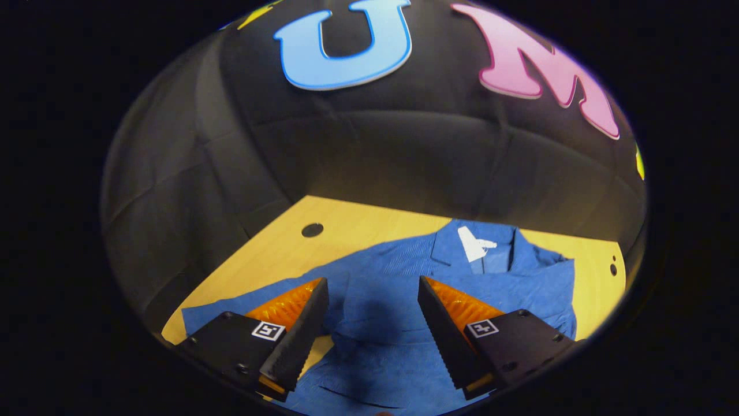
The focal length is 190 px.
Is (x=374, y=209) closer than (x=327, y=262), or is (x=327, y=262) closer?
(x=327, y=262)

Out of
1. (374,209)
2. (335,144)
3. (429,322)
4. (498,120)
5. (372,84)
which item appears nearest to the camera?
(429,322)

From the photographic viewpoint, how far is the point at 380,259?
1.028ft

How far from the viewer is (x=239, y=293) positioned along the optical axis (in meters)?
0.249

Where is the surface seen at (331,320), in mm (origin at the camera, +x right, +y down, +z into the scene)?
(-55, 169, 211)

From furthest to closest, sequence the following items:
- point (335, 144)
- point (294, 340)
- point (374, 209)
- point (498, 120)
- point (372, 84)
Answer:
point (374, 209) → point (335, 144) → point (372, 84) → point (498, 120) → point (294, 340)

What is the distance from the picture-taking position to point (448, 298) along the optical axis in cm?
10.8

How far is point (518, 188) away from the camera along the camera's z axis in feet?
0.937

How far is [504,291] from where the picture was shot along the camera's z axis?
0.685 feet

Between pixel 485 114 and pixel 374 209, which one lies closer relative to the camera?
pixel 485 114

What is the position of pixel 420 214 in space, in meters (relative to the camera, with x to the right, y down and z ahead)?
(0.118, 0.003, 0.436)

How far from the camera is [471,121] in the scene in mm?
248

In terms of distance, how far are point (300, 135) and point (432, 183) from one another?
340 mm

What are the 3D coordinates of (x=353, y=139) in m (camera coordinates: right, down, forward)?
(-0.038, -0.178, 0.367)

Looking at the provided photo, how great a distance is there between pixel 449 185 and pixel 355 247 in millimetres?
239

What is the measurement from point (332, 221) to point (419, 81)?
1.269 feet

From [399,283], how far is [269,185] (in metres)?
0.560

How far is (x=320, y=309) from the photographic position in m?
0.118

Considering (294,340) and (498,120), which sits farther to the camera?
(498,120)

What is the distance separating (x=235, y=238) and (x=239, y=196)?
0.698 ft

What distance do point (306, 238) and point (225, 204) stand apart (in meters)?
0.410

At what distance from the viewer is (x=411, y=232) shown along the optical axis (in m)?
0.378

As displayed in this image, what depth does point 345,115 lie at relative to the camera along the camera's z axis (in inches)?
13.01
